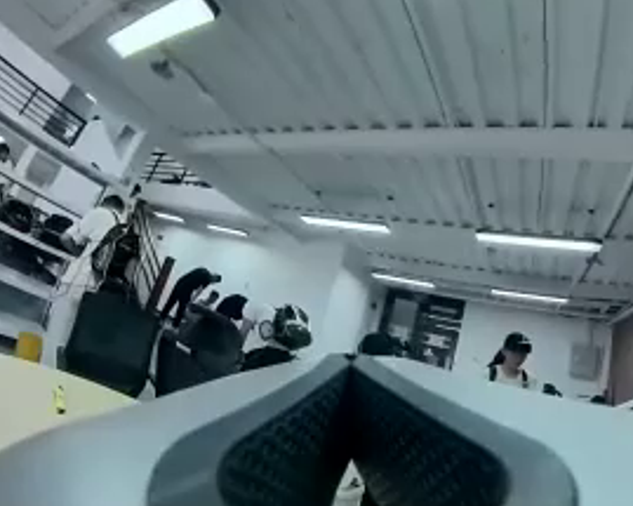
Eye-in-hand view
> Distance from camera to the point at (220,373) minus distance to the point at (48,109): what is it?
About -5.99 metres
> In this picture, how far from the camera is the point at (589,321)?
About 5.09 metres
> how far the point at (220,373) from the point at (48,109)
About 9.47 metres
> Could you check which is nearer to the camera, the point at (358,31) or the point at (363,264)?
The point at (358,31)
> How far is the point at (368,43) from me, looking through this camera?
About 1.93 metres
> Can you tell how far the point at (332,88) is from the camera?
About 2.49 metres
